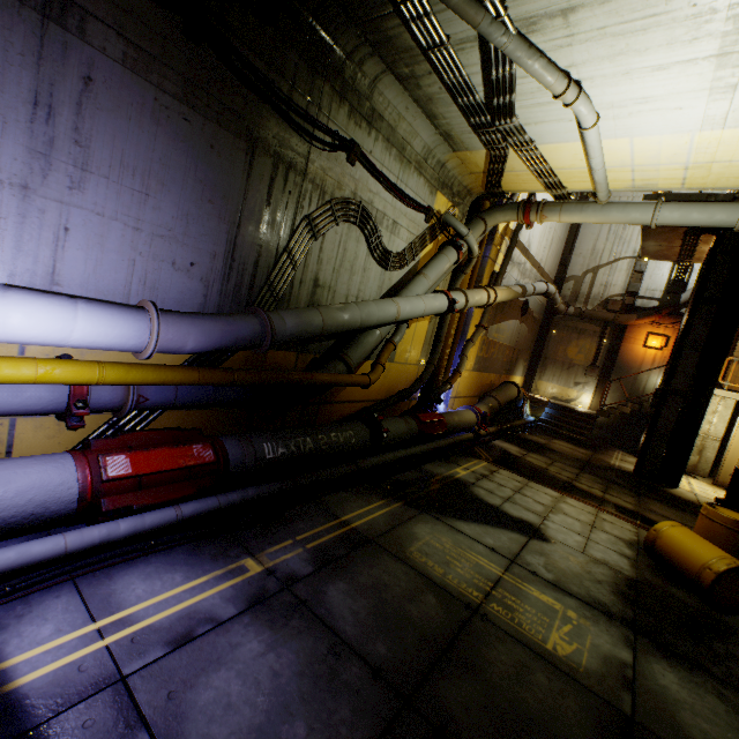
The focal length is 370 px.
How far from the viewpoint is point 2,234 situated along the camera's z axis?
12.0 feet

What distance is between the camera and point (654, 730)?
3.24 metres

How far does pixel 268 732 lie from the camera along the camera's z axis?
251cm

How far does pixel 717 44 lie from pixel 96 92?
7276 mm

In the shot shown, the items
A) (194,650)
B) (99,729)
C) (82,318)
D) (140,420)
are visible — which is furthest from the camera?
(140,420)

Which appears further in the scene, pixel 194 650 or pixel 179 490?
pixel 179 490

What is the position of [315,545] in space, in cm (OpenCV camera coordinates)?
(-67, 220, 462)

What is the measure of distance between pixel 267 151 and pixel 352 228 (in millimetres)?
2213

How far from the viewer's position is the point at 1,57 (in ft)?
11.0

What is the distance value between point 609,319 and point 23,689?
70.6ft

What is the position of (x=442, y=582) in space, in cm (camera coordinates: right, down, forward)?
(90, 260, 452)

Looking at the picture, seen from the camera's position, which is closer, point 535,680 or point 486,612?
point 535,680

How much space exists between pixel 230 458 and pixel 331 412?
3542 mm

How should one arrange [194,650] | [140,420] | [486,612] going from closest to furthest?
1. [194,650]
2. [486,612]
3. [140,420]

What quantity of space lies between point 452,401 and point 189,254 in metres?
10.6

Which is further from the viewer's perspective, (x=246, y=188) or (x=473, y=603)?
(x=246, y=188)

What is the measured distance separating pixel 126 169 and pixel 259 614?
5008mm

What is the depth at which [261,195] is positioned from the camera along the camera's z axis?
567 centimetres

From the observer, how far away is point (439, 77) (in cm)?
632

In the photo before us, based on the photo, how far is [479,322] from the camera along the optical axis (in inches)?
514

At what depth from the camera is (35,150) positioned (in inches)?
145

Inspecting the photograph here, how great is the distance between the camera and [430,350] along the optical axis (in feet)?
37.0

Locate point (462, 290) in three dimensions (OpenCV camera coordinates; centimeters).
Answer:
(237, -202, 942)
